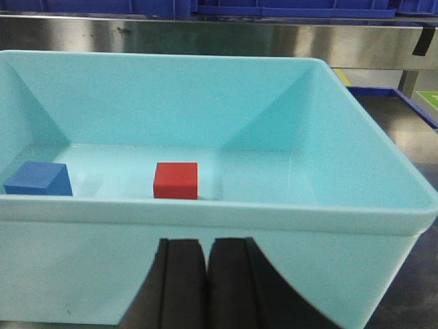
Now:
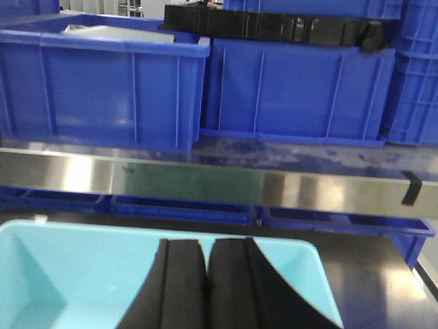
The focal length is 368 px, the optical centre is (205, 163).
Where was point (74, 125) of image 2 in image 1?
out of view
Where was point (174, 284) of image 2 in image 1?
on the gripper
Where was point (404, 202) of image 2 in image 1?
[415, 52]
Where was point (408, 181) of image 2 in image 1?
[421, 28]
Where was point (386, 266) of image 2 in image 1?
[396, 116]
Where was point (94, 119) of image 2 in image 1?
out of view
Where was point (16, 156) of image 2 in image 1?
[5, 21]
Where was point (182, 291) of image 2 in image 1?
on the gripper
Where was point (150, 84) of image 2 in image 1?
out of view
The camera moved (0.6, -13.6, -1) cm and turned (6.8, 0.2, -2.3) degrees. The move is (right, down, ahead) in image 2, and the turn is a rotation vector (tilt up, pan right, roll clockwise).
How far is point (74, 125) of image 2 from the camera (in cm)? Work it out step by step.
In image 1: out of view, so can't triangulate
Depth by eye ≈ 56.2 cm
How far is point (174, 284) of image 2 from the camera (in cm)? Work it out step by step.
In image 1: it moves with the camera, so can't triangulate
Depth by eye ≈ 9.0 cm
